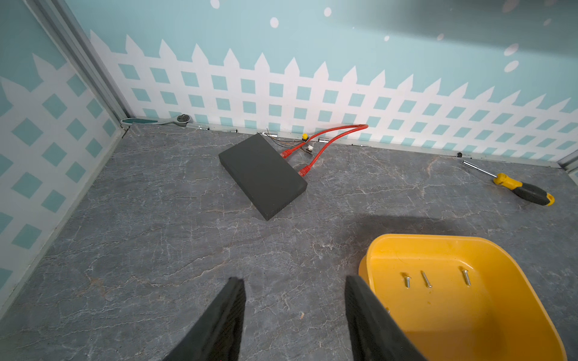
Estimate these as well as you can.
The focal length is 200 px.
The flat black box at (262, 175) is positioned to the gripper's left.
The flat black box at (262, 175) has a depth from the camera of 39 cm.
